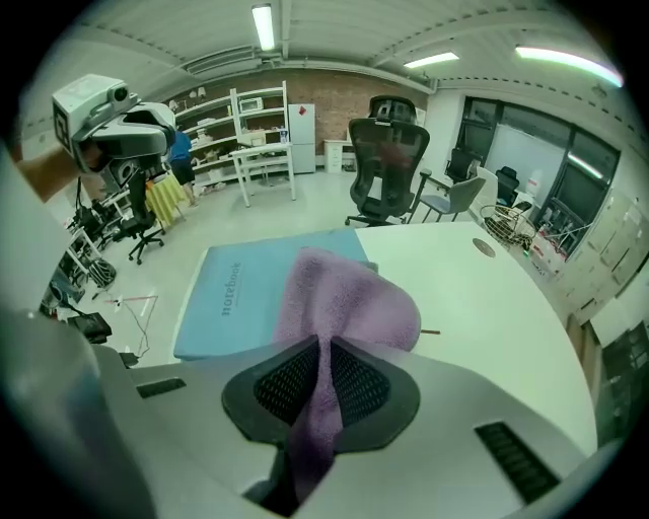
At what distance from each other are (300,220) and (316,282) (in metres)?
1.724

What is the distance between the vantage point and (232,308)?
133 millimetres

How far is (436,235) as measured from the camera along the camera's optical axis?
0.786 ft

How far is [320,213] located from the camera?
1884 mm

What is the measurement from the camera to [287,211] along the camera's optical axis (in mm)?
1917

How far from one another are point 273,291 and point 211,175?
4051 mm

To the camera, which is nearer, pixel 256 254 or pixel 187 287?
pixel 256 254

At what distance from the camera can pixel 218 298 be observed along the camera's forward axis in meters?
0.140

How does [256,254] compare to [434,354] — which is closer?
[434,354]

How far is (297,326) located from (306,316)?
0.012 m

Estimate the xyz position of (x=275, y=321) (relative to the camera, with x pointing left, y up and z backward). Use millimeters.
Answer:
(43, -52, -124)

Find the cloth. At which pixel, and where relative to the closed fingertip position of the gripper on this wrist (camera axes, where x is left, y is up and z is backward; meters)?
(350, 299), offset (-0.029, 0.021, -0.018)

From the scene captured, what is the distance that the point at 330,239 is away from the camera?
203 mm

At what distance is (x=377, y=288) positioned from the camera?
0.127 m

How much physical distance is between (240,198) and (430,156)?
4.742 m

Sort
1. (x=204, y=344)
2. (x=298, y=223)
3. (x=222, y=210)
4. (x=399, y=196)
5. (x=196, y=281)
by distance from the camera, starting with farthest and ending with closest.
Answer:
(x=222, y=210)
(x=298, y=223)
(x=399, y=196)
(x=196, y=281)
(x=204, y=344)

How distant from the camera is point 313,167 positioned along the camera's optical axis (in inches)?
124.13

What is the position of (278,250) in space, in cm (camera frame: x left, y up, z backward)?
(5.8, 1.4, -18.8)
